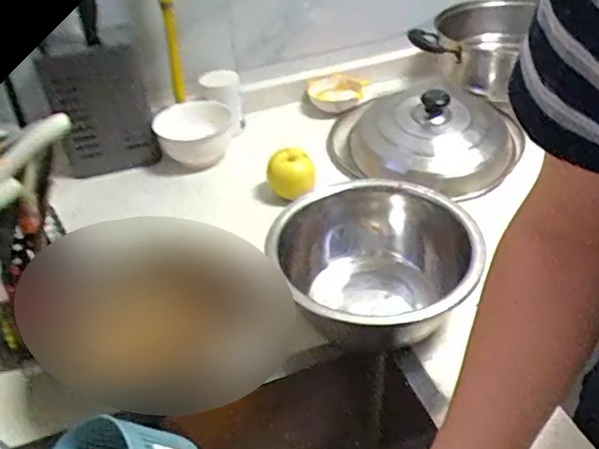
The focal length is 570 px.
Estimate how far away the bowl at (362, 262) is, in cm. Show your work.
Opposite edges: (264, 251), (485, 251)
Physical size ≈ 26.0 cm
Size in pixels = 485 - 264 = 221 px
Depth = focal length · physical size / size in pixels = 570 · 26.0 / 221 = 67.1 cm
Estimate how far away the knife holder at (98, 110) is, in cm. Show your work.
Opposite edges: (85, 45), (120, 171)
Physical size ≈ 21.4 cm
Size in pixels = √((120 - 85)² + (171 - 45)²) = 131 px
Depth = focal length · physical size / size in pixels = 570 · 21.4 / 131 = 93.1 cm
